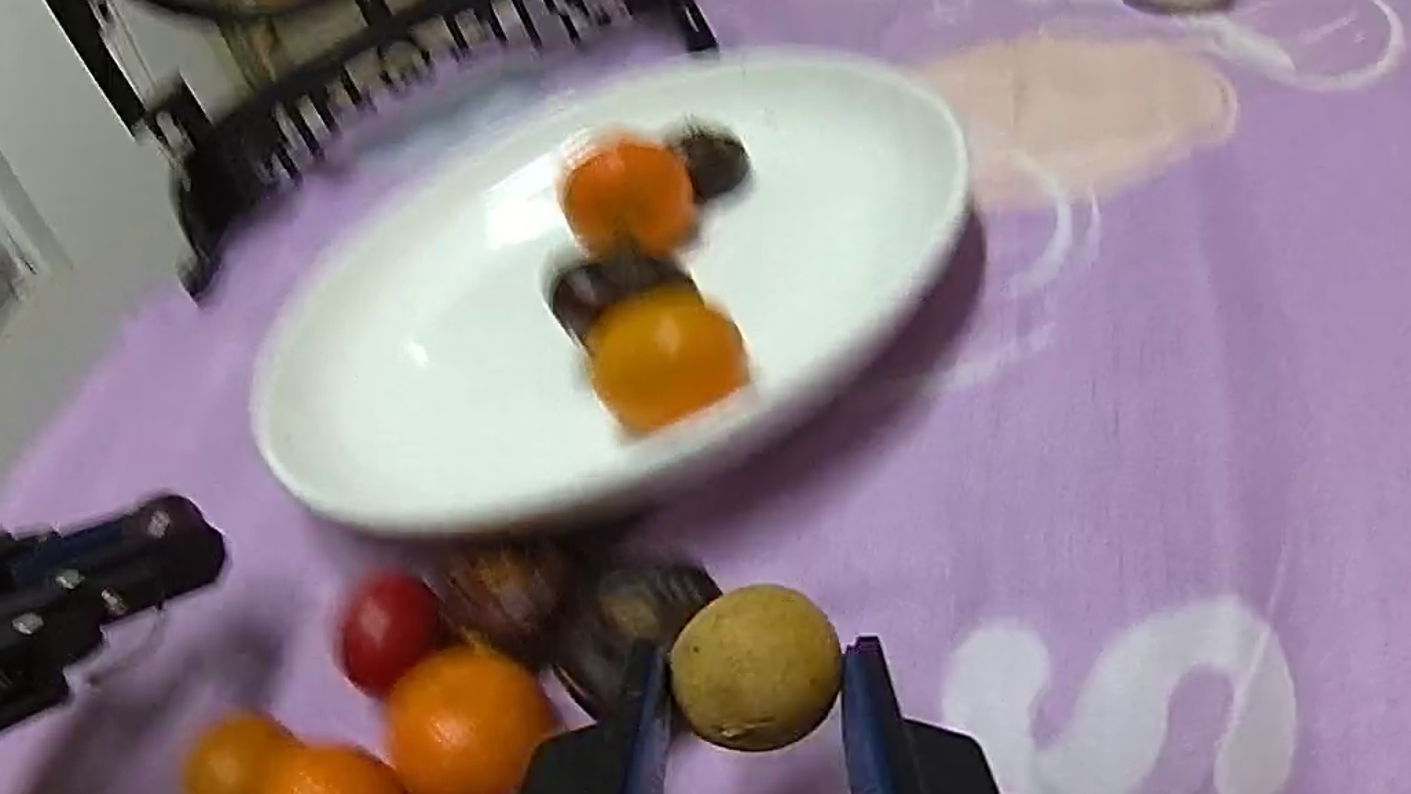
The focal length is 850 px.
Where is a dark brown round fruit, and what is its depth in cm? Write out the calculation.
Location: (585, 288)
Edge pixels: (555, 314), (667, 260)
Apparent span = √((667 - 555)² + (314 - 260)²) = 124 px
Actual span ≈ 3.6 cm
Distance from the camera = focal length · actual span / apparent span = 850 · 3.6 / 124 = 24.7 cm
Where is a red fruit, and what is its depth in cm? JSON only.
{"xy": [387, 630], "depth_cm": 18.8}
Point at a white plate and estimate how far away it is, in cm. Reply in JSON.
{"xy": [425, 394], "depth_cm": 27.8}
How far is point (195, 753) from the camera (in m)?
0.166
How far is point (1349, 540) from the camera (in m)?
0.147
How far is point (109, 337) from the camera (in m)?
1.083
